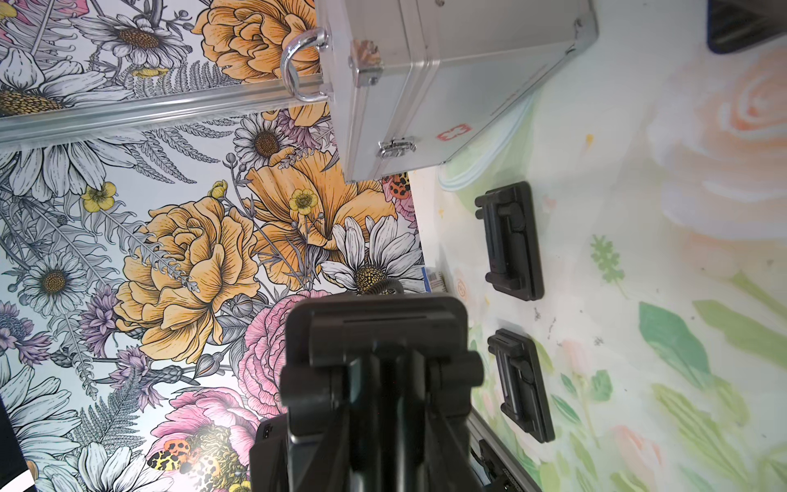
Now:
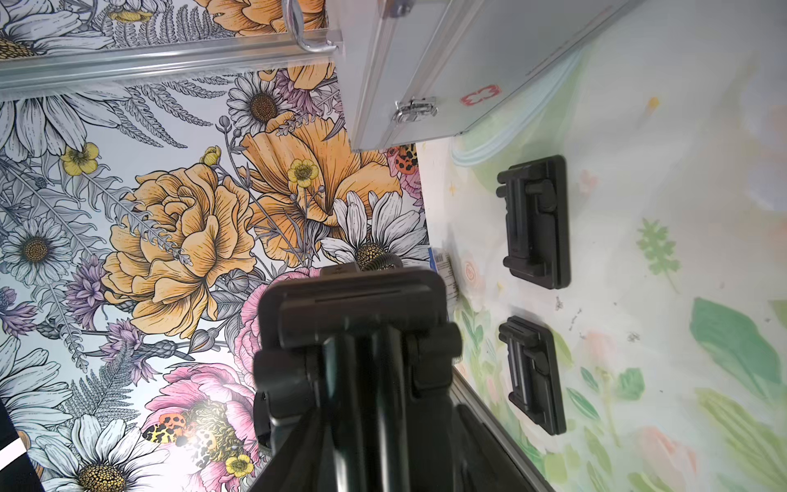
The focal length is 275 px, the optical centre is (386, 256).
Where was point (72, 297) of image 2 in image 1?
[86, 326]
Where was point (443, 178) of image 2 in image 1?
[433, 202]
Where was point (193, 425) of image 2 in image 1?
[197, 451]
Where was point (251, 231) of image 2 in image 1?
[255, 258]
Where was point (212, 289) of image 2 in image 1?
[217, 314]
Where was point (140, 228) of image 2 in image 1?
[151, 259]
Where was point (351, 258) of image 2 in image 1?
[350, 280]
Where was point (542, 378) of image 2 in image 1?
[528, 387]
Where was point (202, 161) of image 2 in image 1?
[210, 195]
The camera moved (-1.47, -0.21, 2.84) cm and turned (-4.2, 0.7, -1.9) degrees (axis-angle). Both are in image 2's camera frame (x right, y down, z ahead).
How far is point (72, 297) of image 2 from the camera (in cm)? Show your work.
Match in image 1: (86, 326)
Lens distortion: small
Corrected for the turn = (86, 326) rotated by (4.2, -0.7, 1.9) degrees = (81, 296)
Parallax in x = 81 − 72 = 9 px, too small to triangulate
Depth ≈ 56.2 cm
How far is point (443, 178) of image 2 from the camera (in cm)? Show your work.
Match in image 1: (433, 202)
Lens distortion: small
Corrected for the turn = (433, 202) rotated by (4.2, -0.7, 1.9) degrees = (432, 182)
Parallax in x = 432 − 443 = -11 px
Pixels from centre = 432 − 386 = 46 px
Depth = (focal length × move right − pixels from centre × move ahead) ÷ parallax = (275 × (-1.47) − 46 × 2.84) ÷ (-11) = (-404.25 − 130.64) ÷ (-11) = -534.89 ÷ (-11) = 48.6 cm
